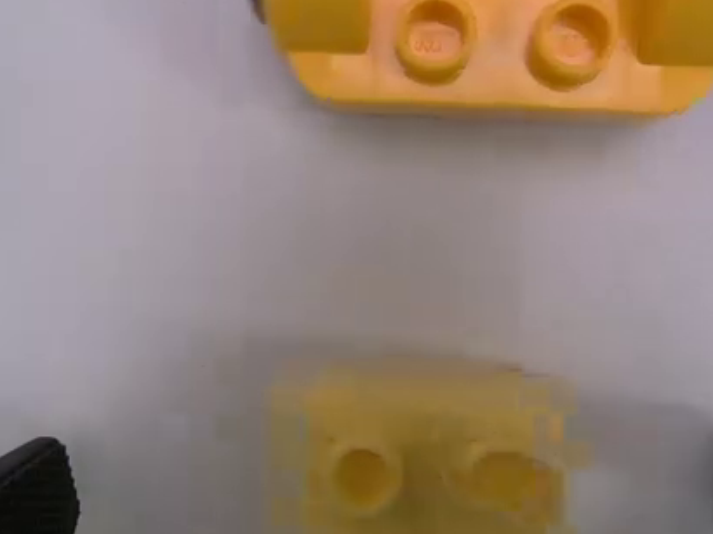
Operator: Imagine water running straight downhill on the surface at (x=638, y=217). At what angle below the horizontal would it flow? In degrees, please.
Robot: 0 degrees.
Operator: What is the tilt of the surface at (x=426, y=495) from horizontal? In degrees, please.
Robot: 3 degrees.
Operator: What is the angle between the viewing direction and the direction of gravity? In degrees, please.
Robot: 7 degrees.
